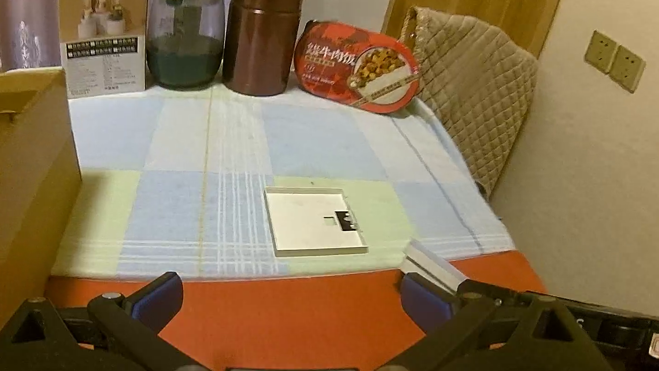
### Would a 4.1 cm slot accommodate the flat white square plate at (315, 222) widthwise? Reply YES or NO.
NO.

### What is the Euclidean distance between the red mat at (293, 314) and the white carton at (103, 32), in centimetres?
Around 43.3 cm, point to point.

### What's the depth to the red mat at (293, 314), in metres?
I'd say 0.256 m.

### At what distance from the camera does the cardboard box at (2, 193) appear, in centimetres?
That's 15.4 cm.

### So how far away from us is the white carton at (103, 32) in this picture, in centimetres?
That's 39.0 cm.

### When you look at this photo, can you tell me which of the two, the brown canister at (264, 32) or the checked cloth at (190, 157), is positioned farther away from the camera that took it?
The brown canister lies farther out.

